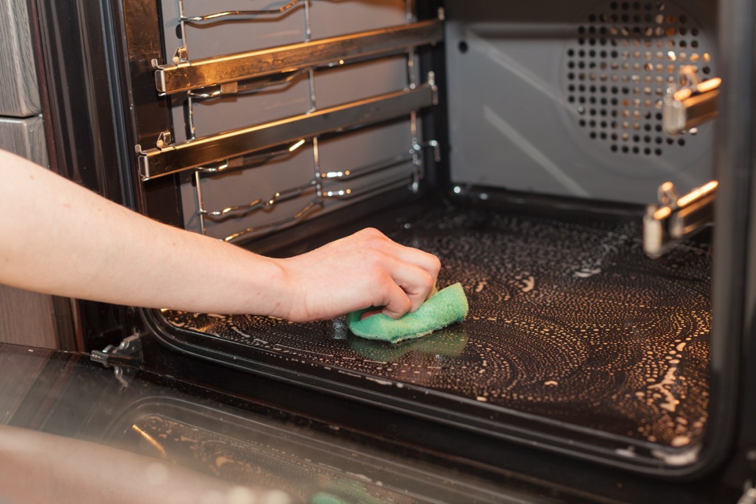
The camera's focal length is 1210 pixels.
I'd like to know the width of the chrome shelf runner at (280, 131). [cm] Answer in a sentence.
Side to side, the width of the chrome shelf runner at (280, 131) is about 2.0 cm.

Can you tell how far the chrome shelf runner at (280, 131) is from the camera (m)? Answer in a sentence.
The chrome shelf runner at (280, 131) appears at a camera distance of 1.068 m.

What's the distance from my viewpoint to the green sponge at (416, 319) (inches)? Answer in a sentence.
The distance between the lens and the green sponge at (416, 319) is 35.8 in.

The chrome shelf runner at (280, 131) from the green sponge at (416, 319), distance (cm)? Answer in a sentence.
As the crow flies, the chrome shelf runner at (280, 131) to the green sponge at (416, 319) is 25.2 cm.

